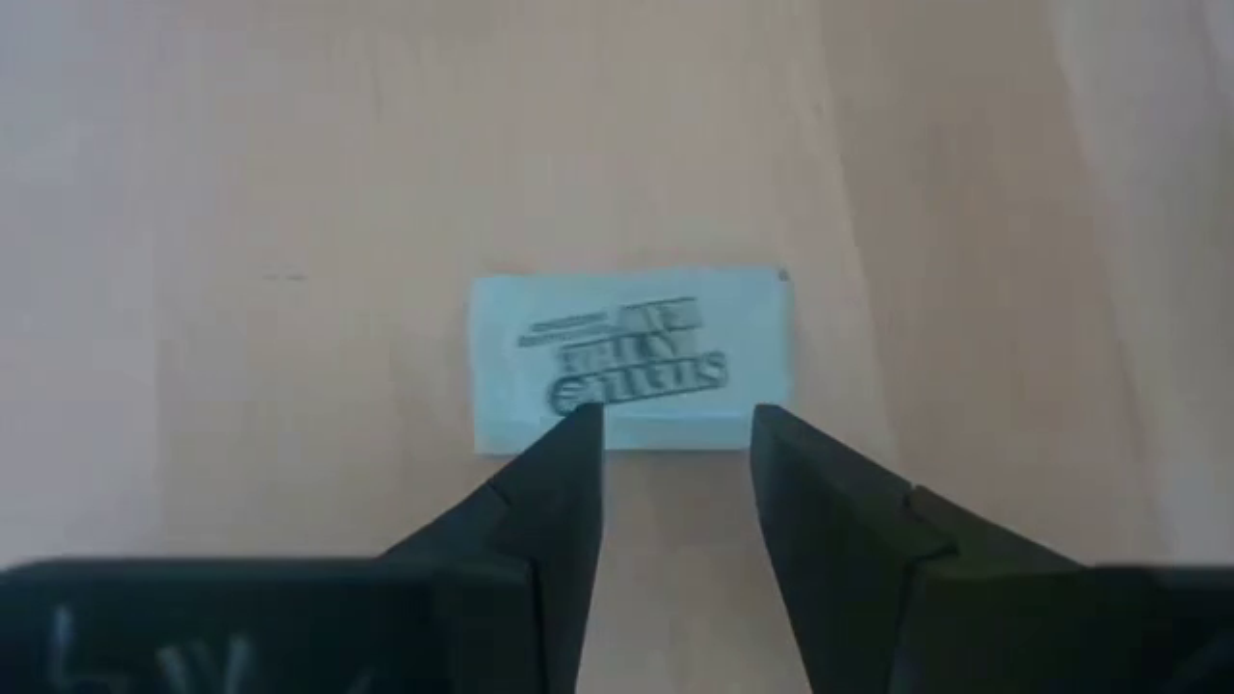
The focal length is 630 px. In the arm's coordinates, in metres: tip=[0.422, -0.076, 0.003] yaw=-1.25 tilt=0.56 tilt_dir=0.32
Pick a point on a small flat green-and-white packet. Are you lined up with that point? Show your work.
Small flat green-and-white packet: pixel (633, 361)
Where the gripper would land: (672, 455)
Error right in the image ~ -0.008 m
Error up in the image ~ 0.018 m
Image right, in the arm's axes = (cos(yaw), sin(yaw)) = (cos(-1.25), sin(-1.25)) = (0.315, -0.949)
Image up, in the arm's axes = (-sin(yaw), cos(yaw)) = (0.949, 0.315)
Move = error right * image right + error up * image up = -0.008 * (0.315, -0.949) + 0.018 * (0.949, 0.315) = (0.015, 0.013) m
Goal = tip + move = (0.422, -0.076) + (0.015, 0.013) = (0.437, -0.063) m
Length of the move = sqrt(0.015**2 + 0.013**2) = 0.01985 m
Lined up (within 0.02 m)? 0.01985 < 0.02, so yes
